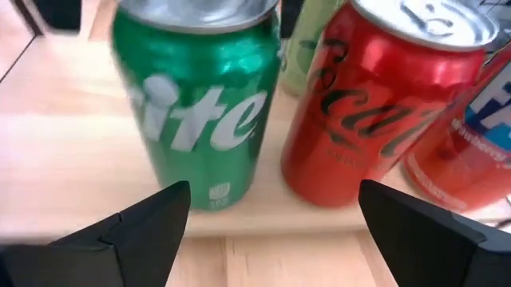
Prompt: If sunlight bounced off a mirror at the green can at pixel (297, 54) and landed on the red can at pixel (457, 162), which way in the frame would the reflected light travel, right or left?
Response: right

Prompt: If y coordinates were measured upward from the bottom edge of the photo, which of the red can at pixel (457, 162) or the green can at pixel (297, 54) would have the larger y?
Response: the green can

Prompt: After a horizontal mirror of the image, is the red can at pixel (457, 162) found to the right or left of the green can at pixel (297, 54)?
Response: left

